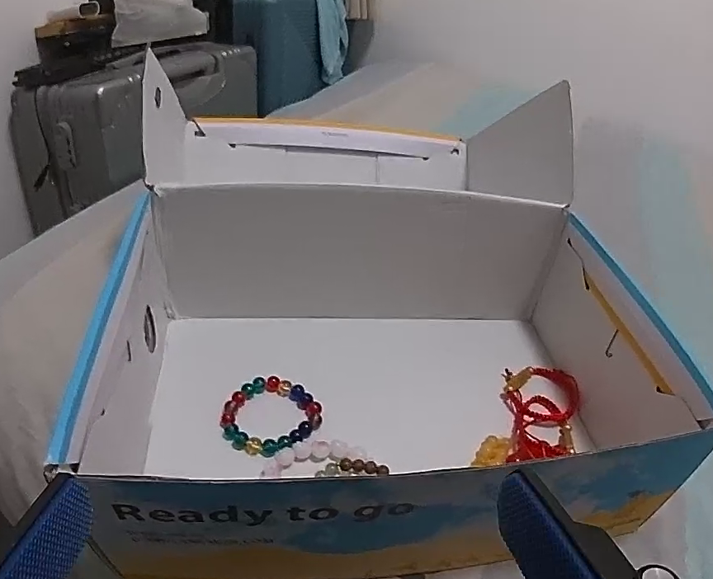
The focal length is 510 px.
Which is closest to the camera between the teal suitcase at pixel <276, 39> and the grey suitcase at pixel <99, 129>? the grey suitcase
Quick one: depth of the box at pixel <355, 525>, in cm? 20.0 cm
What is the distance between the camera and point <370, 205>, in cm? 36.8 cm
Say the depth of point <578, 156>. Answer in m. 0.958 m
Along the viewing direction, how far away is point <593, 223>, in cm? 70.5 cm
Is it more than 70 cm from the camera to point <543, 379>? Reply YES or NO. NO
